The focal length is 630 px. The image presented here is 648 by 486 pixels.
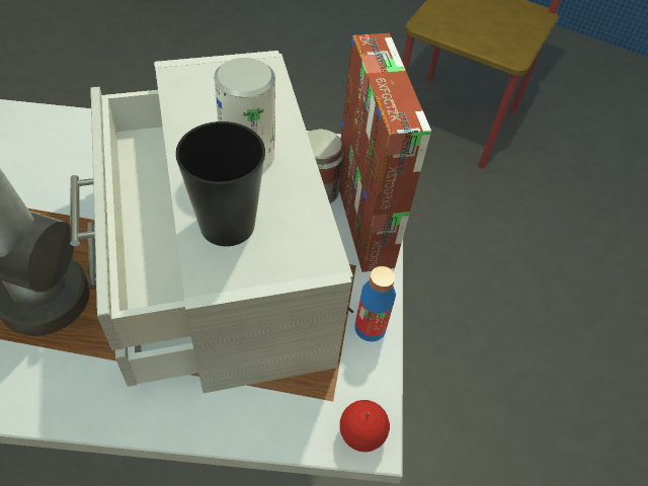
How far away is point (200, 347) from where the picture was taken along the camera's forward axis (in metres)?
0.703

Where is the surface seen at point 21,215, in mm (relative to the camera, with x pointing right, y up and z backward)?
(-338, 31, -704)

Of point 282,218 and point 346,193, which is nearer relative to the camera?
point 282,218

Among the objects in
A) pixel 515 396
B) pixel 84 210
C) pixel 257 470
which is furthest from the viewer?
pixel 515 396

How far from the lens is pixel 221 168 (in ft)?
2.234

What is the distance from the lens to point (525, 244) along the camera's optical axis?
218.5cm

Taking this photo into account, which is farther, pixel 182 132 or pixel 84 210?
pixel 84 210

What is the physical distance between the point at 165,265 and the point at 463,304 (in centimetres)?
140.7

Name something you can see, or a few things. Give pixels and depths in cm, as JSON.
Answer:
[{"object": "can", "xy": [248, 98], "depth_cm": 66.3}, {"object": "box", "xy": [380, 149], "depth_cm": 75.2}, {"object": "cup", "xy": [223, 162], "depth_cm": 67.6}, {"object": "bottle", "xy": [376, 305], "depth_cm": 78.6}]

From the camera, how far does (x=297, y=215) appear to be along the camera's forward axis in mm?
721

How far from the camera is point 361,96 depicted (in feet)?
2.653

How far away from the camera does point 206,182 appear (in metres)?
0.589

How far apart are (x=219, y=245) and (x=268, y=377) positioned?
209 mm

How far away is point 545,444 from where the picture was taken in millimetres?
1751

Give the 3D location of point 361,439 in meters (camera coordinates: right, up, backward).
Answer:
(0.044, -0.227, -0.727)

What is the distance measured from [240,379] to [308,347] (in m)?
0.099

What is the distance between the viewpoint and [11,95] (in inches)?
97.61

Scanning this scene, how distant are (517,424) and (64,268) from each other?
4.611 feet
